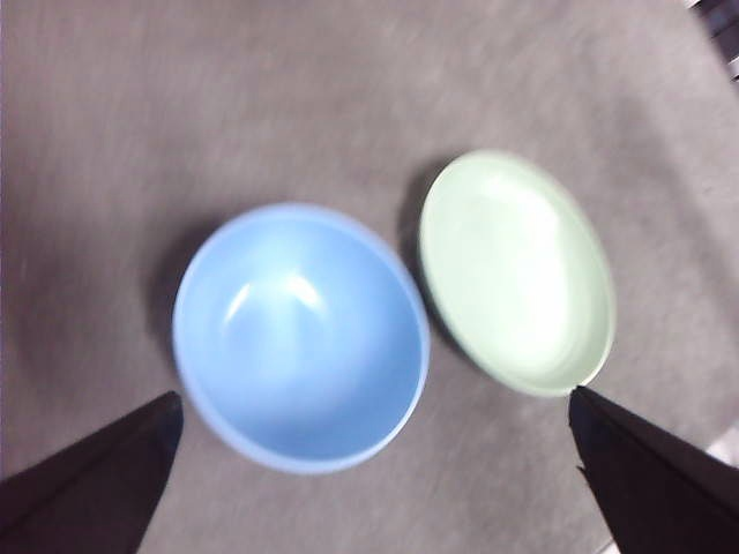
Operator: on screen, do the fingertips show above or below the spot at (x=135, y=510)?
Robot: Above.
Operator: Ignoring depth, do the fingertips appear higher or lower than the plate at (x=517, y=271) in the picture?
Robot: Lower.
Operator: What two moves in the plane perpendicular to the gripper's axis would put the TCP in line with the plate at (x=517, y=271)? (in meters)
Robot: Right 0.113 meters, then down 0.075 meters.
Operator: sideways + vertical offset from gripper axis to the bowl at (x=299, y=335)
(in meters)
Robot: Left 0.048 meters, then down 0.071 meters.
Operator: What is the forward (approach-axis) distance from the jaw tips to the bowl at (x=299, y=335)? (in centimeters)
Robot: 17.6 centimeters.
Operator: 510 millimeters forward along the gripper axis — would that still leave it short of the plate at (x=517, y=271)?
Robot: No.
